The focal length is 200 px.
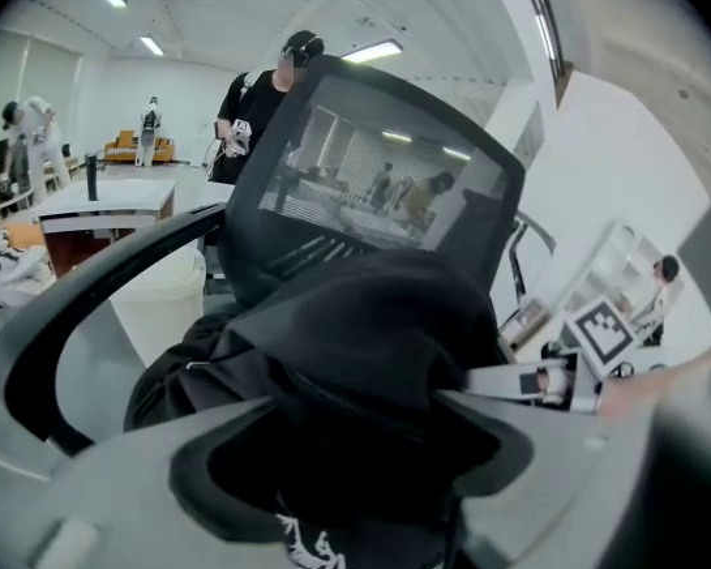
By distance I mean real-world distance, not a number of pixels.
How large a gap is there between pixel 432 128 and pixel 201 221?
0.403 m

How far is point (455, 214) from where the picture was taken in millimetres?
326

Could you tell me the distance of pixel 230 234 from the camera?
0.853 ft

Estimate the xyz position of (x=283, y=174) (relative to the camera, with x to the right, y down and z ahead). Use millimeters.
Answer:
(-106, -167, 267)

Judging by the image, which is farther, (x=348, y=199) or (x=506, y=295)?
(x=506, y=295)

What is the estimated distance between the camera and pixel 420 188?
314mm

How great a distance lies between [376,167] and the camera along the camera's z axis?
297mm

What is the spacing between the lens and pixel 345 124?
0.904 feet

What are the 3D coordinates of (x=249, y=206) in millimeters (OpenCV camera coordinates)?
(-153, -116, 259)

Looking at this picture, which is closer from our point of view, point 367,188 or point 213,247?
point 367,188

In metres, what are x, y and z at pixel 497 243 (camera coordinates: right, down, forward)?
(0.272, -0.082, 0.332)

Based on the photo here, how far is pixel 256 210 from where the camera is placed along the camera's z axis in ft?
0.864

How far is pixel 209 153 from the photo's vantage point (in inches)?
143.89

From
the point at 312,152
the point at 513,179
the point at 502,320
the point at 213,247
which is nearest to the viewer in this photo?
the point at 312,152

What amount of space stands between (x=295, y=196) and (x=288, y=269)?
113 mm

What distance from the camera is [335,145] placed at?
0.914ft

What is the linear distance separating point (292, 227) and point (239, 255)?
0.307 feet

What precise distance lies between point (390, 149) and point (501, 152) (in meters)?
0.252

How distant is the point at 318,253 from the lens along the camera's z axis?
0.304 m

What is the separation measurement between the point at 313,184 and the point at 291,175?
0.036 metres

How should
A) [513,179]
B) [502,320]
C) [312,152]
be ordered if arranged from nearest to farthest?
[312,152], [513,179], [502,320]

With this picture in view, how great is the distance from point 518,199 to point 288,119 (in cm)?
45.0

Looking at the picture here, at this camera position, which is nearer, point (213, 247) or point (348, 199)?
point (348, 199)
